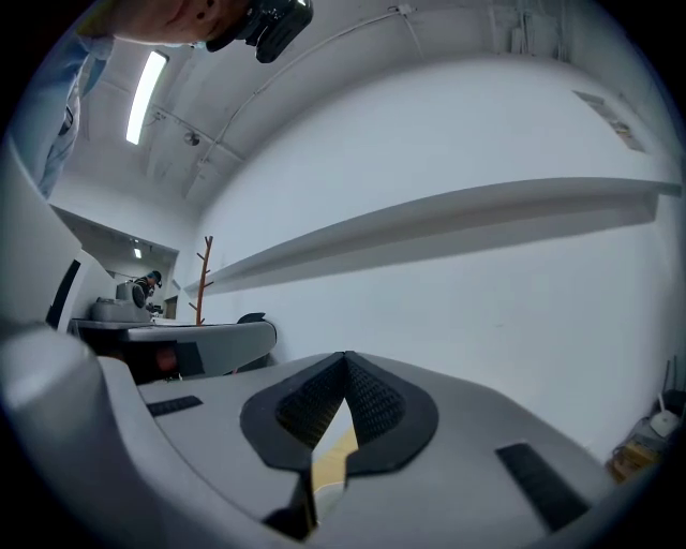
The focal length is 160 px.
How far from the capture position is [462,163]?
1.391 feet

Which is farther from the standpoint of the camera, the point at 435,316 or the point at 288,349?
the point at 288,349

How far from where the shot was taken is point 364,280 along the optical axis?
683 mm

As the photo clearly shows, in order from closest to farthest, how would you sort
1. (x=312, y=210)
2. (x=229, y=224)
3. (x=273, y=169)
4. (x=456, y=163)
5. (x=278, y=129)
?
1. (x=456, y=163)
2. (x=312, y=210)
3. (x=273, y=169)
4. (x=229, y=224)
5. (x=278, y=129)

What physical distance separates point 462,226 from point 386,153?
435 mm

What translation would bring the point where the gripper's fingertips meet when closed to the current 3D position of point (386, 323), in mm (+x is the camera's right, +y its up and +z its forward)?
(170, -141, 490)

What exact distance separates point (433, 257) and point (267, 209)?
98.7 centimetres

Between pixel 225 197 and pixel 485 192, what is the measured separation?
243.6 cm

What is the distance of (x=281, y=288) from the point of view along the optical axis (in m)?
0.934

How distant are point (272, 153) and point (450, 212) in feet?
5.082

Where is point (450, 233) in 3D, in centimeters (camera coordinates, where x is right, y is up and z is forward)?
(41.0, 15.2, 54.9)

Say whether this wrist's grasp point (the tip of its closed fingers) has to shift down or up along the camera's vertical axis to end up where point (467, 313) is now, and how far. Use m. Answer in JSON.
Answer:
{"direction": "down", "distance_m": 0.086}

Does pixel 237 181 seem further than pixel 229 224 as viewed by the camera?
Yes

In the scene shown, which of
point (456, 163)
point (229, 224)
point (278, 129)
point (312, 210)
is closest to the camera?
point (456, 163)

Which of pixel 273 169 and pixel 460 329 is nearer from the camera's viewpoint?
pixel 460 329

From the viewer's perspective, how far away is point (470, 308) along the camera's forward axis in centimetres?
46.3

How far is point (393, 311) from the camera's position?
1.946ft

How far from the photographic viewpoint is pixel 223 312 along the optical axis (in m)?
1.301

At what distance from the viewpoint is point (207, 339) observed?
0.068 m

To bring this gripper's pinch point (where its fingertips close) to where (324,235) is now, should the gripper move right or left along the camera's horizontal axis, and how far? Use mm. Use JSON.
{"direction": "left", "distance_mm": 82}

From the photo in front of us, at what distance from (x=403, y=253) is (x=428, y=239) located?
0.112 meters

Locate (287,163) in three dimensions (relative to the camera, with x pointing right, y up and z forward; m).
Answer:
(-0.404, 0.787, 1.002)

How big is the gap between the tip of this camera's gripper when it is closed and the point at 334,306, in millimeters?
628

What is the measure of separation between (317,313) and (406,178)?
69.2cm

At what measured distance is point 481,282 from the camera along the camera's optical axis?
460 mm

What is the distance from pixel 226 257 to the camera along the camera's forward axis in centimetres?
113.3

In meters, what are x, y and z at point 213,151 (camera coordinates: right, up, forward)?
(-1.800, 1.676, 1.557)
